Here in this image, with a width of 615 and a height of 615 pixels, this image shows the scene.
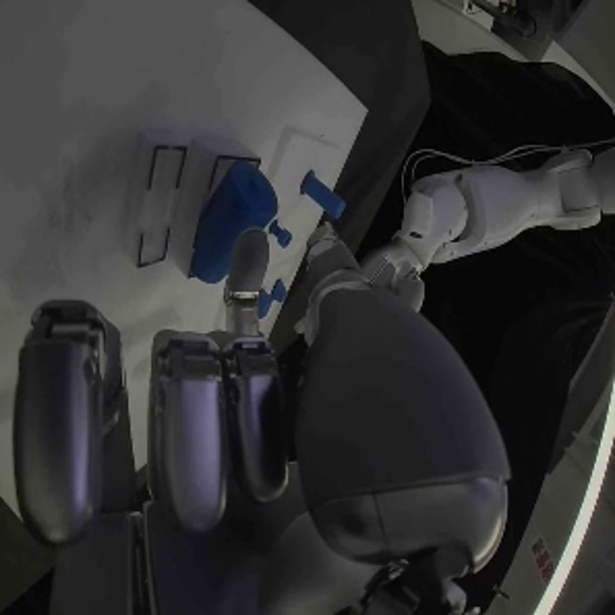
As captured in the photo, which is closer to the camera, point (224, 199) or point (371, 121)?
point (224, 199)

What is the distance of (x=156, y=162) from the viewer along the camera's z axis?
0.108m

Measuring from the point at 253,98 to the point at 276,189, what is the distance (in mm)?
77

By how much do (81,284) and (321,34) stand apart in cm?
20.6

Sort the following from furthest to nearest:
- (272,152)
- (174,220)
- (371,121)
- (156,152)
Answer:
1. (371,121)
2. (272,152)
3. (174,220)
4. (156,152)

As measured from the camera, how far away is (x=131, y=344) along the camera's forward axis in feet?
0.530

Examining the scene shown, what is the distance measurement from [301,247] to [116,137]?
11.02 inches

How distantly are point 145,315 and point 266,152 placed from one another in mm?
127

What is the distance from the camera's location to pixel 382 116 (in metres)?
0.368

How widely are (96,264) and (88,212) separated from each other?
26 millimetres

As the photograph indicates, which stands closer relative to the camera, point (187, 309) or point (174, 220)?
point (174, 220)

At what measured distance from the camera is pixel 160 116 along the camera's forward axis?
107 millimetres

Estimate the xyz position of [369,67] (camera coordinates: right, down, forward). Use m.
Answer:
(0.070, -0.205, 0.253)

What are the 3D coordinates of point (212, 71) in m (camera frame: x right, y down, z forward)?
(-0.047, -0.096, 0.116)

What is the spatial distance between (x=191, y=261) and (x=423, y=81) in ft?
1.755

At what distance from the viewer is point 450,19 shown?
1.078 meters

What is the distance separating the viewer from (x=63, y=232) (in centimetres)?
9.0

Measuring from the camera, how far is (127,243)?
0.127 meters

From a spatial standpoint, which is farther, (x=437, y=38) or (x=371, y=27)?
(x=437, y=38)

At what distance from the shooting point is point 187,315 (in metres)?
0.213

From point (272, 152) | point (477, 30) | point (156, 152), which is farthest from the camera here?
point (477, 30)

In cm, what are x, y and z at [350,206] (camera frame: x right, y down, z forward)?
(7.7, -14.0, 46.8)

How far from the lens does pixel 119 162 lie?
100mm
